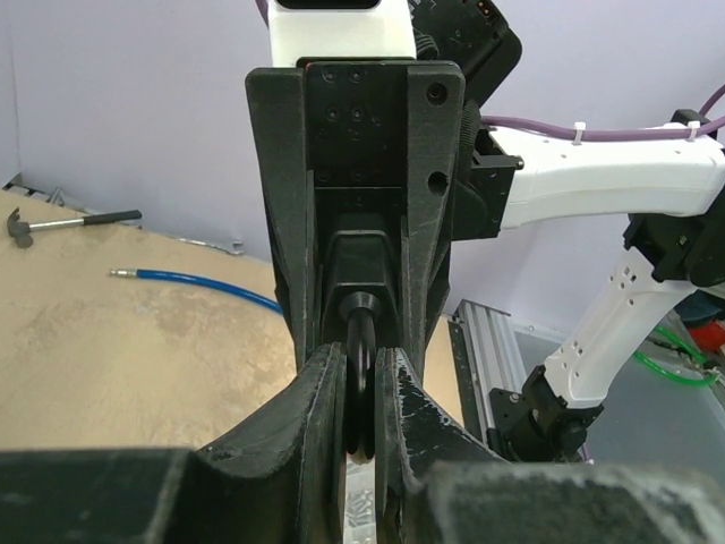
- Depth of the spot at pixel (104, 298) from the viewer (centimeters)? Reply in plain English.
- The camera is separated from the spot at pixel (104, 298) by 62.6 centimeters.
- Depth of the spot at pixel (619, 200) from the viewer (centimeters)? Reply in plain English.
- The camera is separated from the spot at pixel (619, 200) by 35.3 centimeters.
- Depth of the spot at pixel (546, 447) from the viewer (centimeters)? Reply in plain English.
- The camera is separated from the spot at pixel (546, 447) by 60.1 centimeters.
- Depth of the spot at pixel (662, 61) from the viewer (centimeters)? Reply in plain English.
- The camera is separated from the spot at pixel (662, 61) by 61.9 centimeters.
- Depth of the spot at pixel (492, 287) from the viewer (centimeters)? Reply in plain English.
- The camera is separated from the spot at pixel (492, 287) by 86.8 centimeters.
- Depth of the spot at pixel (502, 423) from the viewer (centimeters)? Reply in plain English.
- The camera is separated from the spot at pixel (502, 423) by 67.6 centimeters.
